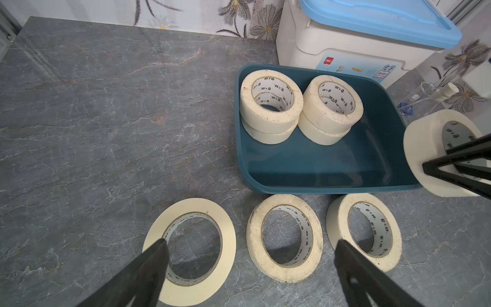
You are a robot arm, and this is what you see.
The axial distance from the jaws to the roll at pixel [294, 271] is 8cm.
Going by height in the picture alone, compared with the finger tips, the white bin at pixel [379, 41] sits higher.
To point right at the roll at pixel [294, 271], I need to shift 6cm right and 15cm down.
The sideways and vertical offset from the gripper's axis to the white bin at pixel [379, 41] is 24cm right and 12cm up.
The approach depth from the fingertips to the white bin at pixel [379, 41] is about 31cm.
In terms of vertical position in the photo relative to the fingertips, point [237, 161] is further up.
